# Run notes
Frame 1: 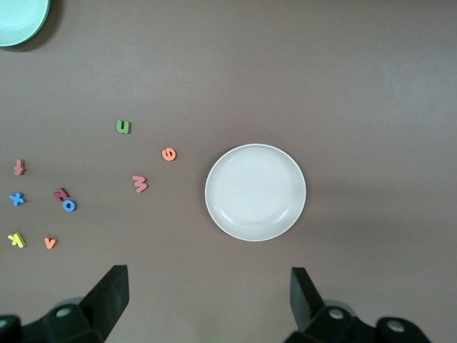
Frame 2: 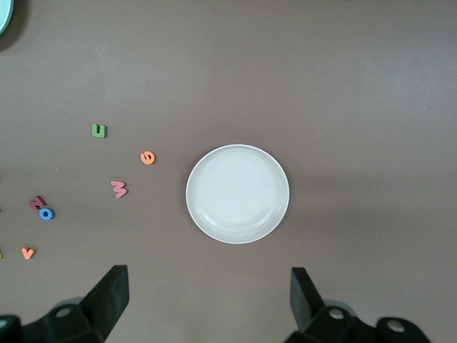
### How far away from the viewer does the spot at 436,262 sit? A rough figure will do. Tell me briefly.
0.58 m, roughly.

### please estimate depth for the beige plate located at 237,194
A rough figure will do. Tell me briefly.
Its depth is about 0.55 m.

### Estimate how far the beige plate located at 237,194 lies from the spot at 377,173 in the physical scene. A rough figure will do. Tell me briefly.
Just about 0.28 m.

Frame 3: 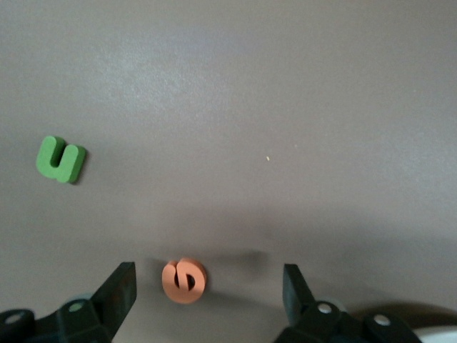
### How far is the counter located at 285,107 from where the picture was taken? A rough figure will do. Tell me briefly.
That's 0.16 m.

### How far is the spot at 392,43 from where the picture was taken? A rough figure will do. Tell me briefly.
The spot at 392,43 sits about 0.16 m away.

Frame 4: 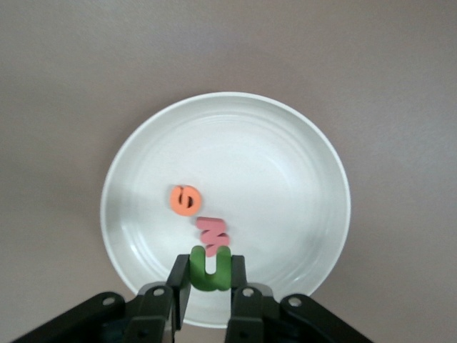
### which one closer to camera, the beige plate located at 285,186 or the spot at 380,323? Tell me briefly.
The beige plate located at 285,186 is closest.

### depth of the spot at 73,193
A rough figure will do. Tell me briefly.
The depth is 0.23 m.

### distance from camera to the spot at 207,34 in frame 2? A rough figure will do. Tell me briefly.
About 0.49 m from the camera.

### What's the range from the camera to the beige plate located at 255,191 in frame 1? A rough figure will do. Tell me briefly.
Estimated at 0.56 m.

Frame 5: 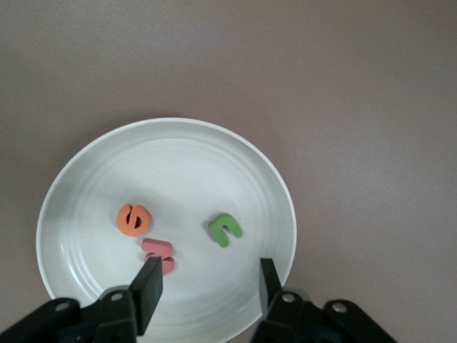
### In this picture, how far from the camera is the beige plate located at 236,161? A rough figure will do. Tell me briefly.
It's about 0.23 m away.

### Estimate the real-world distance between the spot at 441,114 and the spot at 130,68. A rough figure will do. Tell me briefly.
Roughly 0.29 m in a straight line.

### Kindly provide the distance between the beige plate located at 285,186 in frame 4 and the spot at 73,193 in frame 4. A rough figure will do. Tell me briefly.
It comes to 0.18 m.

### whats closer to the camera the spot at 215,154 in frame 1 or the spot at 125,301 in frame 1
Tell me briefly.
I'd say the spot at 125,301 in frame 1.

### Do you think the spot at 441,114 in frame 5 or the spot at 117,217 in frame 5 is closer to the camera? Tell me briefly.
I'd say the spot at 117,217 in frame 5.

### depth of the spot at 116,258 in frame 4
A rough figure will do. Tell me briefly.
Maybe 0.22 m.

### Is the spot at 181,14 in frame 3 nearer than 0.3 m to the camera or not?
yes

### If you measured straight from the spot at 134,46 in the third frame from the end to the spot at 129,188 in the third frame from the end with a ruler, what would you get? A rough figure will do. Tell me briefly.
Around 0.09 m.

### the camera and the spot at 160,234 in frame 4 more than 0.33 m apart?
no

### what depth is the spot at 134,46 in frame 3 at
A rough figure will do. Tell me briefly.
Roughly 0.17 m.

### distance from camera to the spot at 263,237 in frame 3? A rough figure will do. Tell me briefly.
It's 0.17 m away.

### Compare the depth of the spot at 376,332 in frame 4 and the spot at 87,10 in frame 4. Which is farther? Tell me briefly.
The spot at 376,332 in frame 4 sits farther back.

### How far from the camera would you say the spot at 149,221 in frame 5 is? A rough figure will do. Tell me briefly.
Approximately 0.23 m.

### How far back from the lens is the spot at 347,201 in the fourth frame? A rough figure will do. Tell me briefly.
Its depth is about 0.22 m.

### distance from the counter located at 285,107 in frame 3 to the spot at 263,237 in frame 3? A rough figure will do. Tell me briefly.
Close to 0.08 m.

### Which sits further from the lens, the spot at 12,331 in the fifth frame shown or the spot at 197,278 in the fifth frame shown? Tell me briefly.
The spot at 197,278 in the fifth frame shown, by depth.

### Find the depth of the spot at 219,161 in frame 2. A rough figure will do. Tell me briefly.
Looks like 0.54 m.

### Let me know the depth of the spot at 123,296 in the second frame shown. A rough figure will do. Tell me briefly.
It's about 0.14 m away.

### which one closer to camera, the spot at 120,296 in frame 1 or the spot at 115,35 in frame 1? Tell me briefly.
It's the spot at 120,296 in frame 1.

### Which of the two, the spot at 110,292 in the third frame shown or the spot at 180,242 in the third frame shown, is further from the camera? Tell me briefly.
The spot at 180,242 in the third frame shown is further away.

